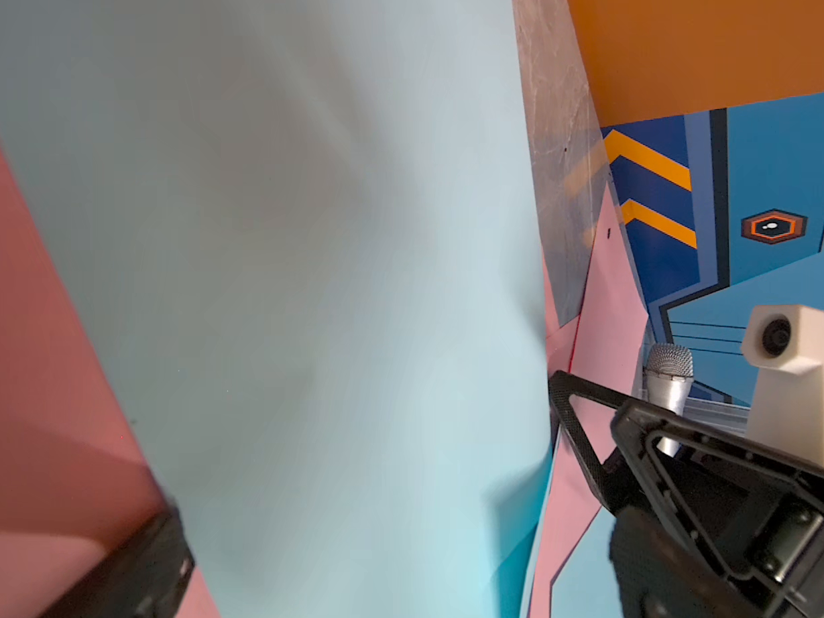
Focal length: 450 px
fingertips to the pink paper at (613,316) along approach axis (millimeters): 275
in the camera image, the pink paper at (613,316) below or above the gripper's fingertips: above
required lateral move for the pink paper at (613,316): right
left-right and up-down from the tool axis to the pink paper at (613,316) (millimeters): 186 to the right; 116 down
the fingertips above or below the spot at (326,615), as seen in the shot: above
